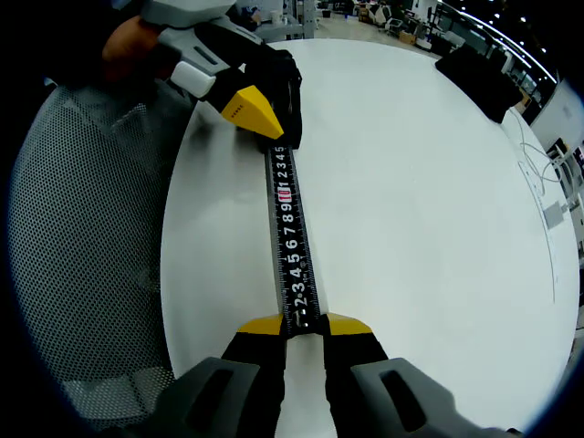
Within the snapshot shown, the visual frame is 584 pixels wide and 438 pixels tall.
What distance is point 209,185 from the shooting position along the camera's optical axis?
0.17 metres

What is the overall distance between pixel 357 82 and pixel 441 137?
0.474ft

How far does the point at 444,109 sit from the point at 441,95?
2.47 inches

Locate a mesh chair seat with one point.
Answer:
(101, 229)

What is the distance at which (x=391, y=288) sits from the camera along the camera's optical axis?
128 mm

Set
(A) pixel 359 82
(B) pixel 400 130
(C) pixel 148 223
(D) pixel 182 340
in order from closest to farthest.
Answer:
1. (D) pixel 182 340
2. (C) pixel 148 223
3. (B) pixel 400 130
4. (A) pixel 359 82

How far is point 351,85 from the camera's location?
220mm

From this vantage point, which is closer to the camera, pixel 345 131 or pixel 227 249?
pixel 227 249

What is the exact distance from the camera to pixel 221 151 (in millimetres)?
181

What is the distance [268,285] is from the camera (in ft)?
0.44

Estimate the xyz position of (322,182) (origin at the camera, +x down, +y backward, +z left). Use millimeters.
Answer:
(-36, -161, -19)

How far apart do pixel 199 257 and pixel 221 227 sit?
3.1 cm

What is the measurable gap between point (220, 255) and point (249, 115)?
4.24 inches

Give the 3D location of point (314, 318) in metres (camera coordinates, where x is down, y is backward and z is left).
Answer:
(0.060, -0.112, -0.009)

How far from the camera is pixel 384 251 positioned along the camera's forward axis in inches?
5.44

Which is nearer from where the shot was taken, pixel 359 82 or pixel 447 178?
pixel 447 178

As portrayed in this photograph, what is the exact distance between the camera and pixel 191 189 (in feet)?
0.55

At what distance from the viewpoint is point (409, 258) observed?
135 millimetres
